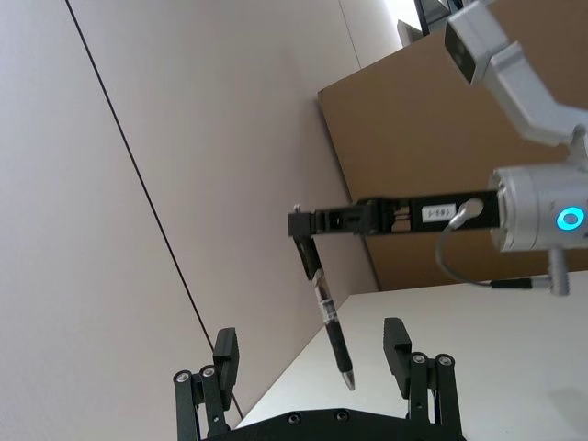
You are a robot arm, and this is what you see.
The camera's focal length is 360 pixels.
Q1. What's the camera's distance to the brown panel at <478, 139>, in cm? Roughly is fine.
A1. 74 centimeters from the camera.

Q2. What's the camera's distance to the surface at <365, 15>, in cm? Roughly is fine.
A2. 129 centimeters from the camera.

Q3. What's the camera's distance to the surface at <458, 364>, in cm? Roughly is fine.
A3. 54 centimeters from the camera.

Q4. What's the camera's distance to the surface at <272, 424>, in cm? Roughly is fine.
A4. 12 centimeters from the camera.

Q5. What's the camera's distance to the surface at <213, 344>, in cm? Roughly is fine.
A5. 57 centimeters from the camera.

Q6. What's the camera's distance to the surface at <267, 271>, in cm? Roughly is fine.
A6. 70 centimeters from the camera.

